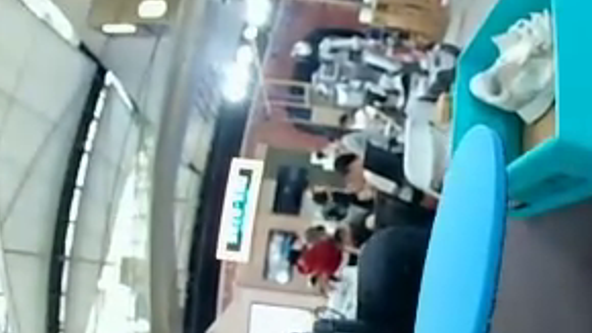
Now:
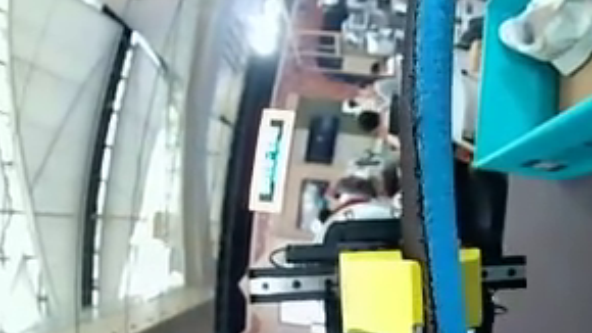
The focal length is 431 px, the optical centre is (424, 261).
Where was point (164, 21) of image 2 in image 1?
[138, 63]
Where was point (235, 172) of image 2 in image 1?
[203, 220]
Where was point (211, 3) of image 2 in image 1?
[185, 48]
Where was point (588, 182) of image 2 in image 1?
[549, 218]
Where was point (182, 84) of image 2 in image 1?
[153, 129]
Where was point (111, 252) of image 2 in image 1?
[78, 294]
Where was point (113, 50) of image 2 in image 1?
[87, 89]
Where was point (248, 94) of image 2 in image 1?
[217, 143]
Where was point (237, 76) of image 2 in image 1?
[208, 124]
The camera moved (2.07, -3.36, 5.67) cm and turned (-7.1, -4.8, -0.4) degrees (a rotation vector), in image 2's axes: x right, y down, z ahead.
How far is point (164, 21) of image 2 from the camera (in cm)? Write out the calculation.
Same point in image 1: (138, 63)
Lens distortion: too large to triangulate
Depth by eye: about 481.2 cm
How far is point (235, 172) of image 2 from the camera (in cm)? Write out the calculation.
Same point in image 1: (203, 220)
Lens distortion: too large to triangulate
Depth by eye: about 676.1 cm
